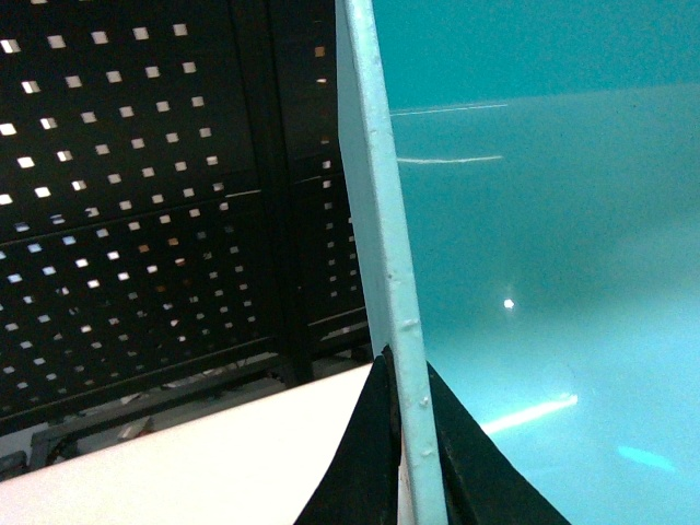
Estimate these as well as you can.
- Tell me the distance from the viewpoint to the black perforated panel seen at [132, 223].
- 57.6 cm
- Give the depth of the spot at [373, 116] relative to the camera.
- 6.4 cm
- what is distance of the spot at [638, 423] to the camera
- 16.1 cm
